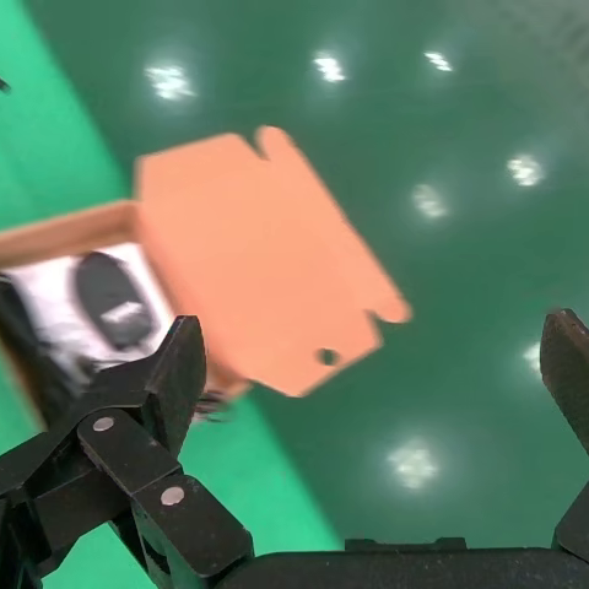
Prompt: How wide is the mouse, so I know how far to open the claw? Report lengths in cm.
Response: Approx. 5.9 centimetres

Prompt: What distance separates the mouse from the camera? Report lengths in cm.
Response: Approx. 55.8 centimetres

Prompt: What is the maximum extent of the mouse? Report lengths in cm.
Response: Approx. 11.4 centimetres

